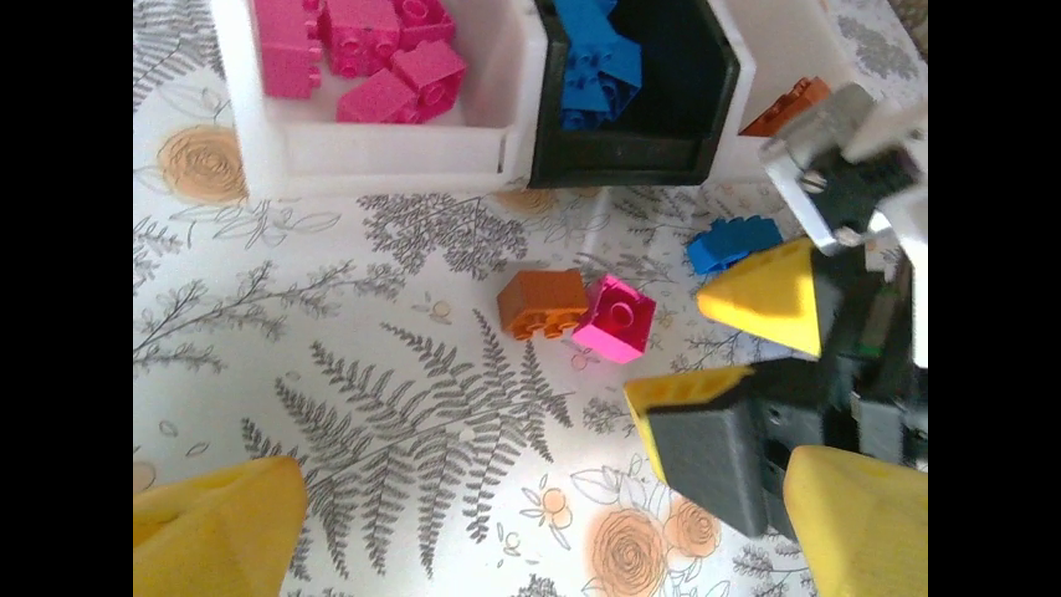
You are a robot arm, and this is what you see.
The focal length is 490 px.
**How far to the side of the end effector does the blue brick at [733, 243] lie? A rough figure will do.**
0.11 m right

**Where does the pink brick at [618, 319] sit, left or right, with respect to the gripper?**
right

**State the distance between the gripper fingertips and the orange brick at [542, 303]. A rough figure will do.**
~0.12 m

